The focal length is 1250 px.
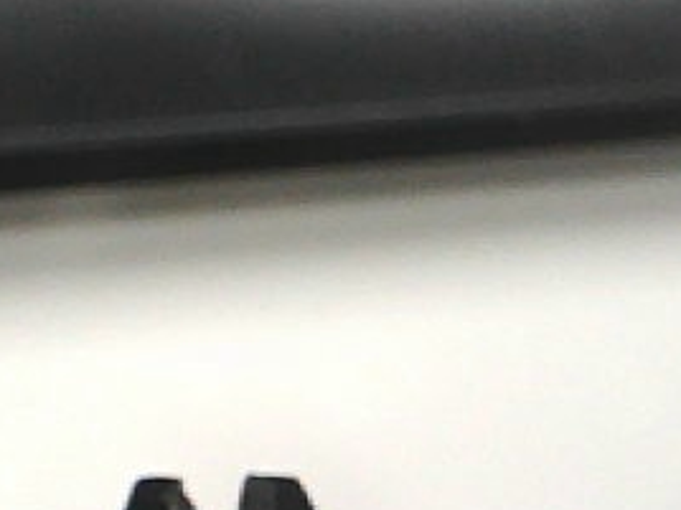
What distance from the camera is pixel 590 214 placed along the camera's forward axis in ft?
1.925

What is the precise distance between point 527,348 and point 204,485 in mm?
161

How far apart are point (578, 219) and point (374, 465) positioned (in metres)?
0.146

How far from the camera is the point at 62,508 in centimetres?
53.4

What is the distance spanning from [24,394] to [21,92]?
0.463ft

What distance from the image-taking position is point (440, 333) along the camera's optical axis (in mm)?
575

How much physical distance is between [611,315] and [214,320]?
189 millimetres

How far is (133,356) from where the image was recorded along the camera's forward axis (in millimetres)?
530

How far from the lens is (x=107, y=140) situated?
1.472ft

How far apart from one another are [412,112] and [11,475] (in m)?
0.227

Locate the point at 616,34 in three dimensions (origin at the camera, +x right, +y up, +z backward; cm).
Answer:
(10.9, 8.8, -51.1)

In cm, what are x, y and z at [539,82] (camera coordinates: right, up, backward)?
(7.7, 6.8, -49.8)

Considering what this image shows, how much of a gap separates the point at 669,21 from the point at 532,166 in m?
0.090

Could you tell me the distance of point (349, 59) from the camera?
478mm

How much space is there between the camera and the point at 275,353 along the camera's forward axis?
551mm

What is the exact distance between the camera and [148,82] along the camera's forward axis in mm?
455

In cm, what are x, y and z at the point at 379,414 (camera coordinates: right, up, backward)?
(1.7, -7.2, -57.3)

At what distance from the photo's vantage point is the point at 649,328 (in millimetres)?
608
